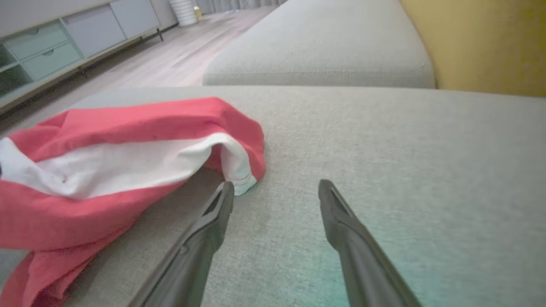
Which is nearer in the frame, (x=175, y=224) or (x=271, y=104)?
(x=175, y=224)

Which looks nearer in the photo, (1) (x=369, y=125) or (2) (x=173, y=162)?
(2) (x=173, y=162)

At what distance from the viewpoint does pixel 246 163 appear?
0.504ft

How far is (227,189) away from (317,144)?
0.121 m

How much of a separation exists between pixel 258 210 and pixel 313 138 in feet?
0.309

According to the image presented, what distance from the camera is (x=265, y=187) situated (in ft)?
0.565

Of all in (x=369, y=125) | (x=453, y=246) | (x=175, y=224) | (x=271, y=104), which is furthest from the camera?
(x=271, y=104)

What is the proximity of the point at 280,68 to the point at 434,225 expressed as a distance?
434 mm

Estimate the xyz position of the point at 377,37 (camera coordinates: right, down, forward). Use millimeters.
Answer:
(236, -302, 468)

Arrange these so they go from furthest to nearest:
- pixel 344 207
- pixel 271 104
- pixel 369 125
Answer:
pixel 271 104 > pixel 369 125 > pixel 344 207

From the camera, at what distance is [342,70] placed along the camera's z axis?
0.425 m

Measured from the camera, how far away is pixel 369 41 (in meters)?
0.456

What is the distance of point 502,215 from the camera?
0.424ft

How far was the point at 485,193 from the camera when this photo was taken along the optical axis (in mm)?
141

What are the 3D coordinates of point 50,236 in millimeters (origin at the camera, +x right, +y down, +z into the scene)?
(-135, 40, 121)

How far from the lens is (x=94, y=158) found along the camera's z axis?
5.23 inches

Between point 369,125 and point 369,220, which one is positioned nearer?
point 369,220

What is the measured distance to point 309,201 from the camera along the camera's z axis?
157mm

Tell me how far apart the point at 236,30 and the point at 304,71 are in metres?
2.269

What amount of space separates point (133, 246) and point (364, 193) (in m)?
0.177

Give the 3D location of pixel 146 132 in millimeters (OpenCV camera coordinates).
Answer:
(-81, -24, 133)

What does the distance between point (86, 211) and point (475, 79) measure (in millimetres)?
539

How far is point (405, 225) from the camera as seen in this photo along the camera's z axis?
0.440 feet
